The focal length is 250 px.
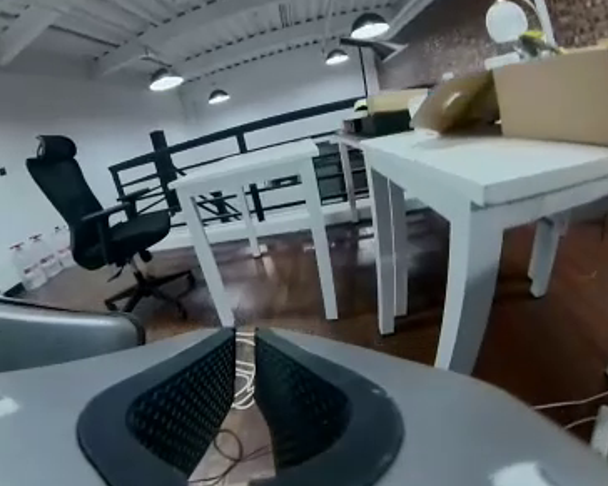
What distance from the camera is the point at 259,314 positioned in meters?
1.269

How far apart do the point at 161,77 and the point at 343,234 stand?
10.426ft

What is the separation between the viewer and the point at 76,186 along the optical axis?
3.463 feet

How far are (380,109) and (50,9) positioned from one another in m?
3.047

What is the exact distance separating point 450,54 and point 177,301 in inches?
179.12

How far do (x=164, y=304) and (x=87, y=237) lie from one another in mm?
641

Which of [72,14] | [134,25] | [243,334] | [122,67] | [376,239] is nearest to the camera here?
[376,239]

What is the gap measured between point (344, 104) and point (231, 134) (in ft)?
3.118

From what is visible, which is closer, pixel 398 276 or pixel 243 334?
pixel 398 276

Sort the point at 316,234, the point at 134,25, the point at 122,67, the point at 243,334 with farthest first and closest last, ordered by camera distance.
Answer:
the point at 122,67 > the point at 134,25 > the point at 243,334 > the point at 316,234

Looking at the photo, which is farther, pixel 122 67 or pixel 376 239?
pixel 122 67

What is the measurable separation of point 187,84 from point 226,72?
2.979ft

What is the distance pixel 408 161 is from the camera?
42.7cm

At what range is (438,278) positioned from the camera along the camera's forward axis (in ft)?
4.207

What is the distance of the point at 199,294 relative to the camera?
1499 millimetres

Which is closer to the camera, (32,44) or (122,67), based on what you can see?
(32,44)

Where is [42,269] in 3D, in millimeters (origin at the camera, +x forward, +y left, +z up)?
(1924, 2907, -431)

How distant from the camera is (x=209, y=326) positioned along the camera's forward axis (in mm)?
1224

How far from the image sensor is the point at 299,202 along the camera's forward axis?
2.203 m

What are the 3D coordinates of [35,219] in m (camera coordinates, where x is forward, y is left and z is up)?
(1.954, 3.174, 0.168)

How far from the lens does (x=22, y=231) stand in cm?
177.8

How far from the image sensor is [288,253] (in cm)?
183.5

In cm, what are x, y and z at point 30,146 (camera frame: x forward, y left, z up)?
(179.6, 330.8, 111.1)
